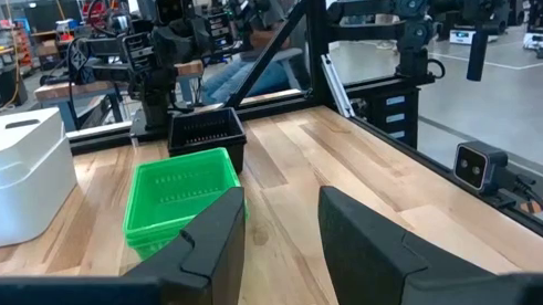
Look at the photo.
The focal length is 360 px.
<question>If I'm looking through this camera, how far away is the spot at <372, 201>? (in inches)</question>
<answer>about 17.6 inches</answer>
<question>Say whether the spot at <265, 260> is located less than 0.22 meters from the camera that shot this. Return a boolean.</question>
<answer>false</answer>
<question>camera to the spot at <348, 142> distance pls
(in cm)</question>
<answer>about 62.0 centimeters</answer>
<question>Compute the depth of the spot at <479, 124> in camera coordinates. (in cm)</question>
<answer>about 264.1 centimeters</answer>
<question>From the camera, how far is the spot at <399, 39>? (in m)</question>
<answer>about 0.830 meters</answer>
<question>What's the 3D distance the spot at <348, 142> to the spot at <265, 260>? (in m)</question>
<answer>about 0.313 meters</answer>
